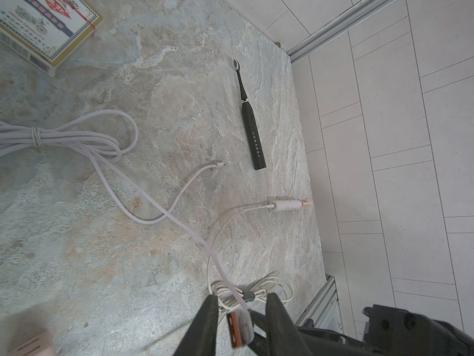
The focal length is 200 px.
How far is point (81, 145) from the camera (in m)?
0.209
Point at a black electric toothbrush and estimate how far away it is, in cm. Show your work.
Location: (258, 160)
Opposite edges: (234, 59), (260, 168)
Apparent span = √((260 - 234)² + (168 - 59)²) = 112 px
True span ≈ 22.4 cm
Depth = focal length · true span / apparent span = 200 · 22.4 / 112 = 40.0 cm
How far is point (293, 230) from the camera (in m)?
0.515
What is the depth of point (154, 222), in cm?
25.7
